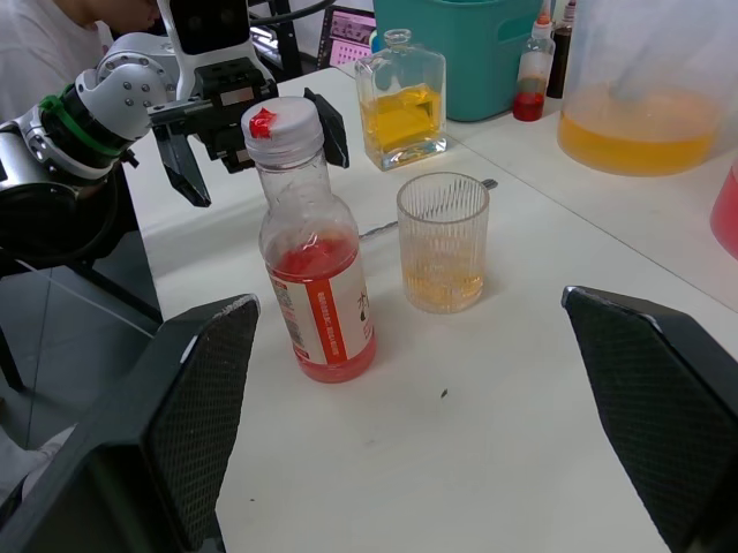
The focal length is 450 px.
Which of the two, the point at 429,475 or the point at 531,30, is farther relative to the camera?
the point at 531,30

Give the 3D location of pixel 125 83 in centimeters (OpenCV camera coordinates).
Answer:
(-17.0, -13.3, 31.7)

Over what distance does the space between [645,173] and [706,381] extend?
1.676 feet

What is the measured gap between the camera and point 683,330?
0.235 feet

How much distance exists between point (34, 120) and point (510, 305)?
393 mm

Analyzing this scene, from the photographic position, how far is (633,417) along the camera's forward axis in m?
0.078

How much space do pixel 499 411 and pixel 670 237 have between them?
255 mm

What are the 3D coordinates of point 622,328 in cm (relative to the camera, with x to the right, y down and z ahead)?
(4.6, 1.0, 8.1)

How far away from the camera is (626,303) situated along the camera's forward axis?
0.274 feet

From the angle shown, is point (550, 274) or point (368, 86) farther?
point (368, 86)

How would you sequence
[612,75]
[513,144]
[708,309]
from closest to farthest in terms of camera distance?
[708,309] < [612,75] < [513,144]

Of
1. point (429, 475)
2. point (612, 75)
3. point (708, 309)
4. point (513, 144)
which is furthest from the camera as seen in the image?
point (513, 144)

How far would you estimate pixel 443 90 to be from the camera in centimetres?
52.4

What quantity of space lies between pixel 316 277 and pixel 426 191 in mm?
140

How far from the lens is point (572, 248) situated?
0.421m

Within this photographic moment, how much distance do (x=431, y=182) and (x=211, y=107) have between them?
17.3cm

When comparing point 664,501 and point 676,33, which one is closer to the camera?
point 664,501

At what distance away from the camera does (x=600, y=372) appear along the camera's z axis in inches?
3.57

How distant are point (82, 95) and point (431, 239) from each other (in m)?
0.269

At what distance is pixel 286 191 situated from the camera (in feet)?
0.787

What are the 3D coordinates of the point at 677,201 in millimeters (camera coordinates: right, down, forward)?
(317, -73, 458)

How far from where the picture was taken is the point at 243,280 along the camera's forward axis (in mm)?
427

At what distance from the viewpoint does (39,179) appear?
0.341 m
